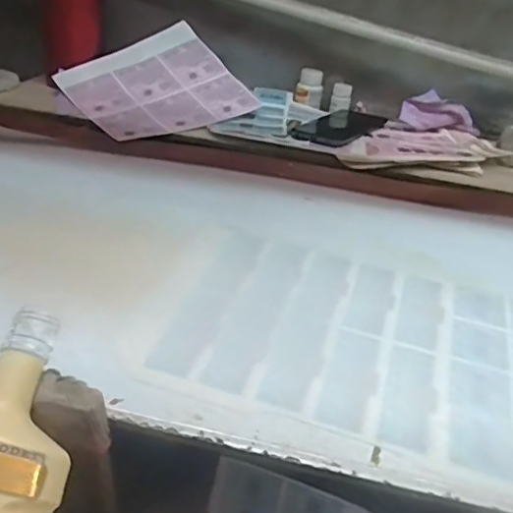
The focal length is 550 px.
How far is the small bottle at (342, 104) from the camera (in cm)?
84.1
